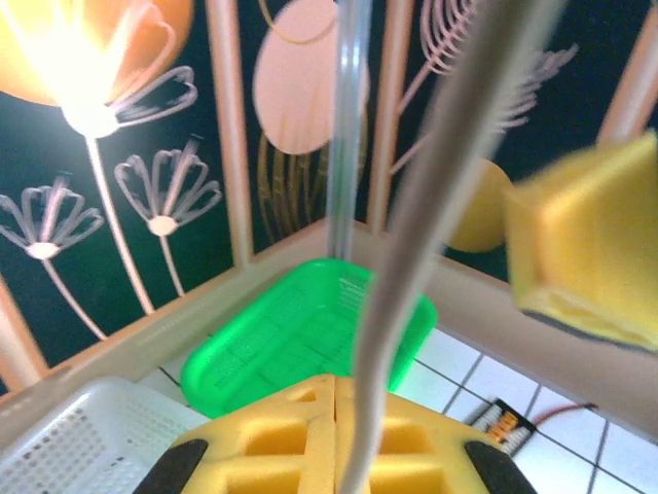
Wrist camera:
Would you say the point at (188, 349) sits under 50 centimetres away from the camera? No.
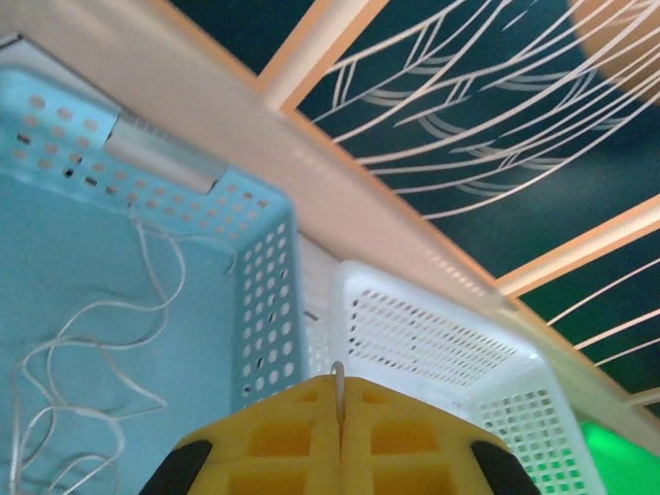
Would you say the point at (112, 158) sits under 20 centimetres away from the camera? No.
